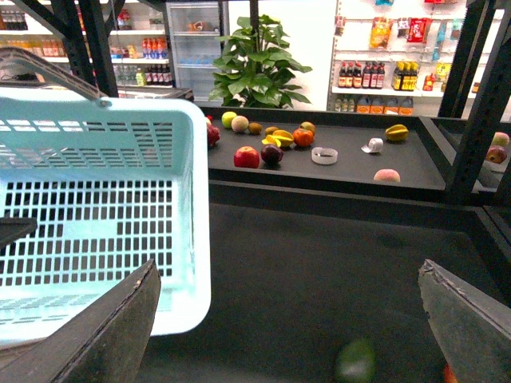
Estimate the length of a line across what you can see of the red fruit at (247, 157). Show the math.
Real span ≈ 8.9 cm
Edge pixels: (234, 157), (259, 157)
Span in the image = 259 − 234 = 25 px
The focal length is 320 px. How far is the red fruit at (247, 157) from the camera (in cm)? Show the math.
Depth = focal length × real span ÷ span in the image = 320 × 8.9 ÷ 25 = 113.9 cm
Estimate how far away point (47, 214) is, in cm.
48.8
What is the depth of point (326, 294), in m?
0.65
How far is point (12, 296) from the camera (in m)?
0.46
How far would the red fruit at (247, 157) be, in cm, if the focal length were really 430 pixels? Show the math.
Depth = focal length × real span ÷ span in the image = 430 × 8.9 ÷ 25 = 153.1 cm
